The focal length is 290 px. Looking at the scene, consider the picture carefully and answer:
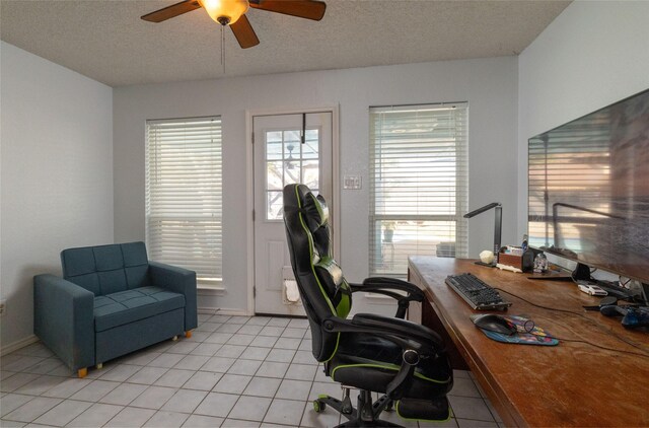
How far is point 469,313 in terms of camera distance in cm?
113

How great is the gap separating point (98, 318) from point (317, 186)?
2009mm

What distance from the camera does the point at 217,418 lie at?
1.59m

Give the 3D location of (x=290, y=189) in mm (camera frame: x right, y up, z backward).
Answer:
(-159, 116, -1334)

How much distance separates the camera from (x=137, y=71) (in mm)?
2791

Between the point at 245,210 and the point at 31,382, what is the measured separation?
6.37 ft

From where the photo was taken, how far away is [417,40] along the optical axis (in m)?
2.27

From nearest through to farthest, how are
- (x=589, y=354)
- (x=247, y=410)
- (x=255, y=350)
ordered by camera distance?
1. (x=589, y=354)
2. (x=247, y=410)
3. (x=255, y=350)

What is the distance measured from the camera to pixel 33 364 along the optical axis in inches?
84.0

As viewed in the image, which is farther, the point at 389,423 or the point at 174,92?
the point at 174,92

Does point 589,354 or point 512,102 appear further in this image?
point 512,102

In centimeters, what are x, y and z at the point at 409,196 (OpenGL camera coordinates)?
(81, 17, -274)

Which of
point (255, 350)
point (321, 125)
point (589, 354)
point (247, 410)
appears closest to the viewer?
point (589, 354)

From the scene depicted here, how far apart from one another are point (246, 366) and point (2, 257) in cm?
212

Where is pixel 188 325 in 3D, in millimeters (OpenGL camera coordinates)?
(-1193, -971, -2494)

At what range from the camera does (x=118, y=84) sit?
3102 millimetres

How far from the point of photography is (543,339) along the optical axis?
0.90m

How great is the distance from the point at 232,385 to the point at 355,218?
5.52ft

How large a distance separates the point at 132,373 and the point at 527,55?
394 cm

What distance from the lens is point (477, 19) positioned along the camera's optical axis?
2.02 m

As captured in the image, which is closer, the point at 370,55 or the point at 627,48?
the point at 627,48

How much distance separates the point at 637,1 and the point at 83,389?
3772mm

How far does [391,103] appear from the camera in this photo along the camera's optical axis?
2711 millimetres
